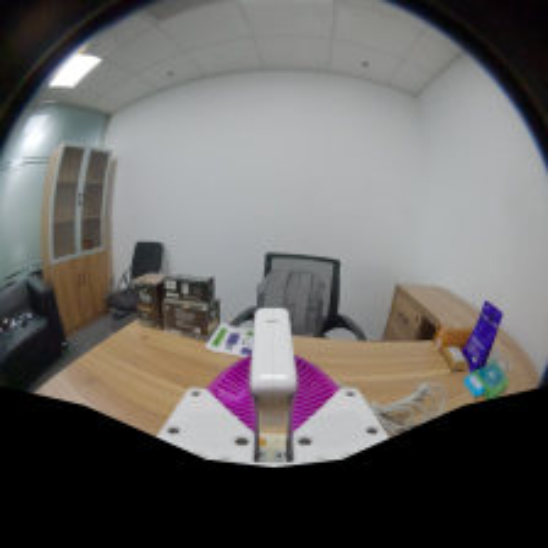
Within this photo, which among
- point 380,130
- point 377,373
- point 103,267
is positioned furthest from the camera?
point 103,267

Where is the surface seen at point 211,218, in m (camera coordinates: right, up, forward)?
(-0.507, 0.438, 1.643)

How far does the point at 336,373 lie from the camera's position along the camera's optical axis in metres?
0.444

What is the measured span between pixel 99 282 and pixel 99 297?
0.553 feet

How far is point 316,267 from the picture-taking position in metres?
1.139

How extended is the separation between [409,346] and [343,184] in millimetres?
1292

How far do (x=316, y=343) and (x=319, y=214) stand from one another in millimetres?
1186

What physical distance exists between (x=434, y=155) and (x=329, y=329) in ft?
5.519

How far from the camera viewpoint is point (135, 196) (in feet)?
5.450

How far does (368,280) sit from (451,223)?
84.2 cm

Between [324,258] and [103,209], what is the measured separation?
2.203m

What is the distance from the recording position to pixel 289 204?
5.087ft

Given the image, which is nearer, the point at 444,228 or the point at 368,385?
the point at 368,385

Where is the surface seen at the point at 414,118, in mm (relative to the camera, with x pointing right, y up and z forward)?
(1270, 1399, 1185)

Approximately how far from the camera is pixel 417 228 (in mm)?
1464

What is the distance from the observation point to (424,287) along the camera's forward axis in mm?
1197

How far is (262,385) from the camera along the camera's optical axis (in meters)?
0.093

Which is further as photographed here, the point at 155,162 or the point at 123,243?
the point at 123,243

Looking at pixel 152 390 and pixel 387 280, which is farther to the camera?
pixel 387 280

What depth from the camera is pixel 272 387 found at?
3.66 inches

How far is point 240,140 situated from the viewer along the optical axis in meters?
1.457

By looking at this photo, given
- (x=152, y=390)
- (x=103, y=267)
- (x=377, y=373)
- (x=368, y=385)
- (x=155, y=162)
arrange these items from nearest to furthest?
(x=152, y=390) < (x=368, y=385) < (x=377, y=373) < (x=155, y=162) < (x=103, y=267)

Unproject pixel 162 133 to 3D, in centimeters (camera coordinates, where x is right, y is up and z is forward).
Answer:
(-105.6, 132.2, 147.8)
